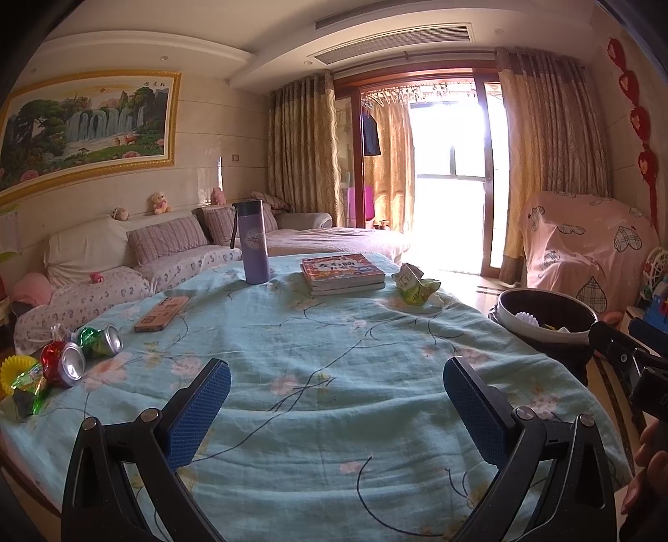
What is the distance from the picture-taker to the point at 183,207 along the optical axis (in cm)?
186.3

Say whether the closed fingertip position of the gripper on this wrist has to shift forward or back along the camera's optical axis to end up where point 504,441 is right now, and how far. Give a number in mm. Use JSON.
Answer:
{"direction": "back", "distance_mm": 75}

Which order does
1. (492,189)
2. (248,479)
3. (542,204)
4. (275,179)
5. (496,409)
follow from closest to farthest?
(496,409) → (248,479) → (542,204) → (492,189) → (275,179)

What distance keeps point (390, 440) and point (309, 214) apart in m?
2.524

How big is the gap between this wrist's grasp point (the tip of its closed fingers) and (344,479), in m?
0.117

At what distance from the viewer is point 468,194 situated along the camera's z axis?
95.24 inches

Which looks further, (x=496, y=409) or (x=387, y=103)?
(x=387, y=103)

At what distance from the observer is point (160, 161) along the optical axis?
1.588 meters

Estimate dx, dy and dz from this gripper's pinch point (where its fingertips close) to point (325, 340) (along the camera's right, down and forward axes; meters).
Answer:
(-0.019, 0.042, 0.239)

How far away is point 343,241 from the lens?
178.8 centimetres

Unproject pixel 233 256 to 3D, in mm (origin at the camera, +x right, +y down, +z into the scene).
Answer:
(-754, -217, 1755)

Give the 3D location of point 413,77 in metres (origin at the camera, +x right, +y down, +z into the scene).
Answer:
(0.749, -2.088, 1.883)

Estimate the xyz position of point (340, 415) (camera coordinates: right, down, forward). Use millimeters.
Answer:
(2, 123, 226)

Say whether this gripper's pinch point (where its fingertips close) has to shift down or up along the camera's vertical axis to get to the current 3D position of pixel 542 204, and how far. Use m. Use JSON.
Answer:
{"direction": "up", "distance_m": 0.635}

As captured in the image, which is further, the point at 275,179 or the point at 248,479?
the point at 275,179

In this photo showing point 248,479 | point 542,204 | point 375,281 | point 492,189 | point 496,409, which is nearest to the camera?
point 496,409

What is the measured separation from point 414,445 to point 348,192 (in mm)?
2856

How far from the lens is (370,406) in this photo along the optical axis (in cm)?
23.5

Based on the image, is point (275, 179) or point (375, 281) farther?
point (275, 179)

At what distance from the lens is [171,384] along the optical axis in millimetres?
262

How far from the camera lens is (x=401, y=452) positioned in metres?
0.178

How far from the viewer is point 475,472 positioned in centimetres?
14.2

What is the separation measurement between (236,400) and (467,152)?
2.844 metres

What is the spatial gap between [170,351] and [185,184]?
2081mm

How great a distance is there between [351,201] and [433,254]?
3.639 feet

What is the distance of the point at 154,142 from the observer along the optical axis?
149.4cm

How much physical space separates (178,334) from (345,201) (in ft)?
8.749
